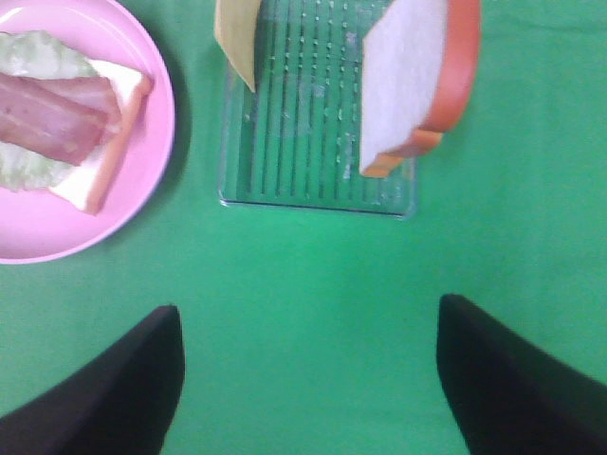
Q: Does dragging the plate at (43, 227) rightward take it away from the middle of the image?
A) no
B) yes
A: A)
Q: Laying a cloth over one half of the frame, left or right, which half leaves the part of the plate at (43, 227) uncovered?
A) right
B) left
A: A)
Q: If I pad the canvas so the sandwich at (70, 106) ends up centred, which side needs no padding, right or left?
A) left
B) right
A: B)
